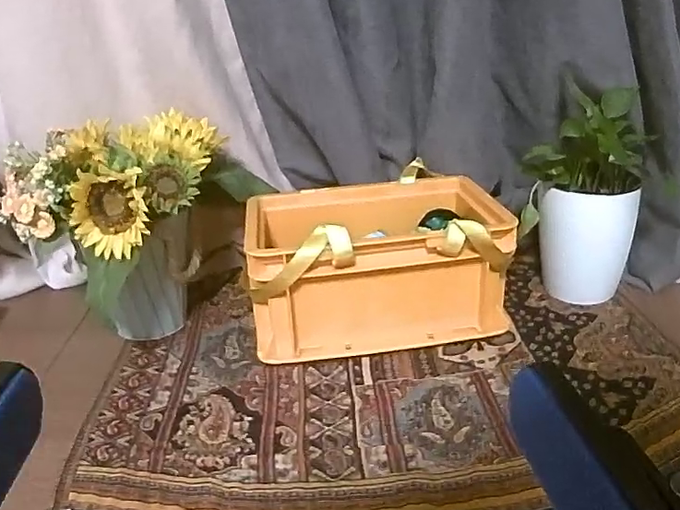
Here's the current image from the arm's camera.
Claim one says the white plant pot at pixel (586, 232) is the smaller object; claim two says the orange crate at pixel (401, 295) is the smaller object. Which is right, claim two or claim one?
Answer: claim one
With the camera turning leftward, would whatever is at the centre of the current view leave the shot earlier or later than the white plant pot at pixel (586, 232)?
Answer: later
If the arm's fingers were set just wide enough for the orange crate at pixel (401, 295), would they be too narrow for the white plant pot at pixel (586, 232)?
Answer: no
